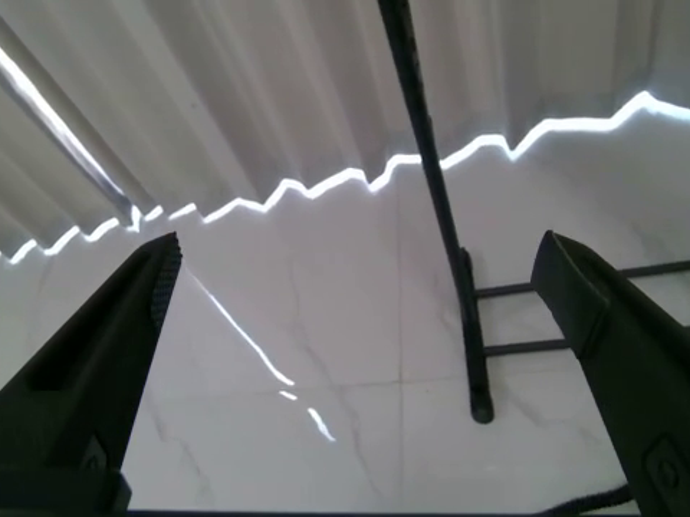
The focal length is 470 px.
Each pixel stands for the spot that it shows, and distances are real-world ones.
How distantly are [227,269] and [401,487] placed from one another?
0.69m

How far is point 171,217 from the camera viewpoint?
1.42 metres

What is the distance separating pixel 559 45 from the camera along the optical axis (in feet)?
3.40

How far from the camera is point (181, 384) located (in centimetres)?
104.3

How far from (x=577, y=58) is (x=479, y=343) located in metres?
0.68

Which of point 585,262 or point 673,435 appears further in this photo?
point 585,262

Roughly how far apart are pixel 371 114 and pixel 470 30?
289 mm

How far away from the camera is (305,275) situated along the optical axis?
113.8 centimetres

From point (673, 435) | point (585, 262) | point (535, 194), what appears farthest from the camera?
point (535, 194)

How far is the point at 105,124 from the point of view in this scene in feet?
3.96

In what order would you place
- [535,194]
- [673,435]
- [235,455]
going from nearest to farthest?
[673,435]
[235,455]
[535,194]

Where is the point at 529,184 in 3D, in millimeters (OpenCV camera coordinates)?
(427, -172, 1112)

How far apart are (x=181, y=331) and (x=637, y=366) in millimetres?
1107

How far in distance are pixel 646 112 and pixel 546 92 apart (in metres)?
0.24

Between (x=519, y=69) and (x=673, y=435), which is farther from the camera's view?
(x=519, y=69)

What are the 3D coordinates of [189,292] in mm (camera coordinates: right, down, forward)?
(-413, 89, 1207)

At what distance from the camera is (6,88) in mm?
1135

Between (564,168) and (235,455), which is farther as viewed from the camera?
(564,168)

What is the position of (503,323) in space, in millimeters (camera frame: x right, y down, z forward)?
(313, 130, 946)

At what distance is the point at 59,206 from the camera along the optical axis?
1420mm

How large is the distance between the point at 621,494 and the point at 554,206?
23.26 inches

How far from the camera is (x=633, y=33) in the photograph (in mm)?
1024

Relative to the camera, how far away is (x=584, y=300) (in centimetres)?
19.1
